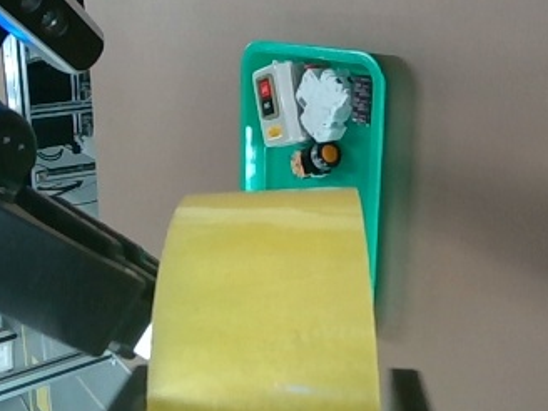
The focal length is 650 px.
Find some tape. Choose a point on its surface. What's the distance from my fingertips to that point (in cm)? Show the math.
Where the fingertips would meet: at (279, 401), depth ≈ 16.4 cm
Tape: at (263, 390), depth ≈ 13.2 cm
Forward = object depth - fingertip depth = 13.2 - 16.4 = -3.2 cm
Right of the fingertips ≈ -0.1 cm
Down from the fingertips ≈ -1.4 cm
Straight-line distance = sqrt(forward^2 + right^2 + down^2) = sqrt((-3.2)^2 + (-0.1)^2 + (-1.4)^2) = 3.5 cm
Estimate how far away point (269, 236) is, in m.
0.155
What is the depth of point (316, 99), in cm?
74.1
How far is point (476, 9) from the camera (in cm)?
60.9
